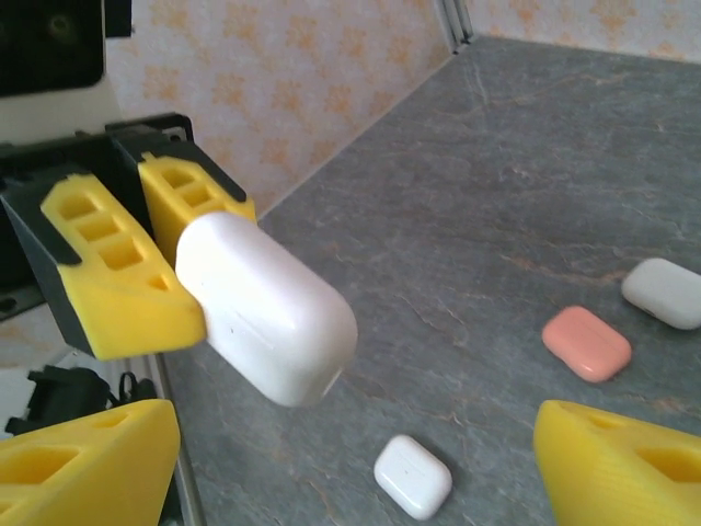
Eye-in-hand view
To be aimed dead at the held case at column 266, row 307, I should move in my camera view up.
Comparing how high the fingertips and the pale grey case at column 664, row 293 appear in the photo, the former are lower.
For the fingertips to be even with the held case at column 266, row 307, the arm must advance 26 millimeters.
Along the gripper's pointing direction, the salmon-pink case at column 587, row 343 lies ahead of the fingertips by 195 millimeters.
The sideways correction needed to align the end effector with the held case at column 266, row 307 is 23 millimeters to the left.
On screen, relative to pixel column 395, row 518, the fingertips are higher.
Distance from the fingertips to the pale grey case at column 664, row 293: 328 millimeters.
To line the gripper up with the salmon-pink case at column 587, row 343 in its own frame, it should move 177 millimeters to the right and 127 millimeters down.
